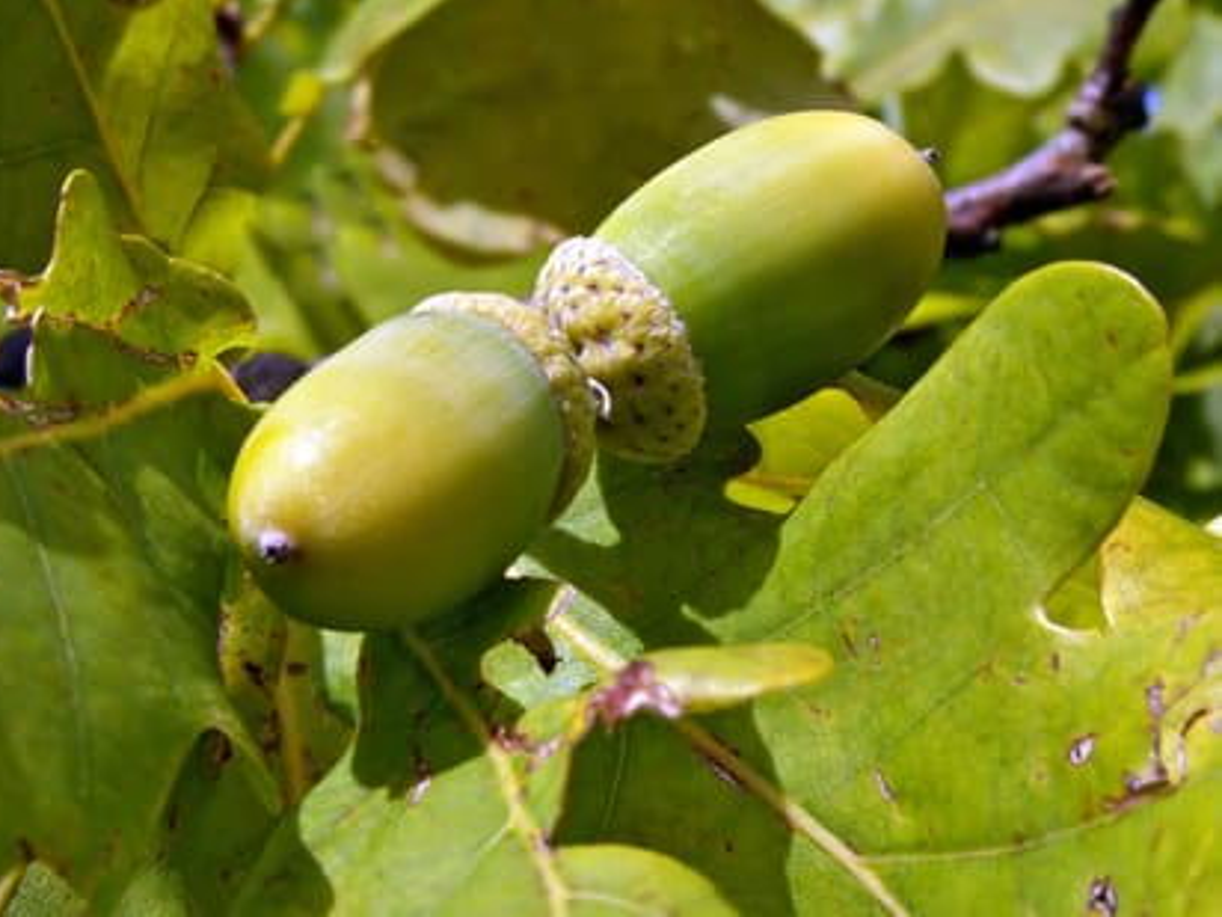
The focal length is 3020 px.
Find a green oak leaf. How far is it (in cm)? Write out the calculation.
Location: (556, 66)
Edge pixels: (360, 114), (787, 25)
Span in pixels = √((787 − 360)² + (114 − 25)²) = 436 px
Physical span ≈ 4.4 cm
Distance = focal length × physical span ÷ span in pixels = 3020 × 4.4 ÷ 436 = 30.5 cm
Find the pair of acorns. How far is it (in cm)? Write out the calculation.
Location: (585, 366)
Edge pixels: (247, 562), (929, 170)
Span in pixels = √((929 − 247)² + (562 − 170)²) = 787 px
Physical span ≈ 5.1 cm
Distance = focal length × physical span ÷ span in pixels = 3020 × 5.1 ÷ 787 = 19.6 cm
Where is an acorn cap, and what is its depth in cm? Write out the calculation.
Location: (627, 348)
Edge pixels: (567, 241), (683, 455)
Span in pixels = √((683 − 567)² + (455 − 241)²) = 243 px
Physical span ≈ 1.6 cm
Distance = focal length × physical span ÷ span in pixels = 3020 × 1.6 ÷ 243 = 19.9 cm
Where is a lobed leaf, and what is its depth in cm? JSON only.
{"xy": [992, 4], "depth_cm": 32.6}
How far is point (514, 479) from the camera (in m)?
0.183
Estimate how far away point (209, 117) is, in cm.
22.3
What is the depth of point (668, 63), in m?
0.304
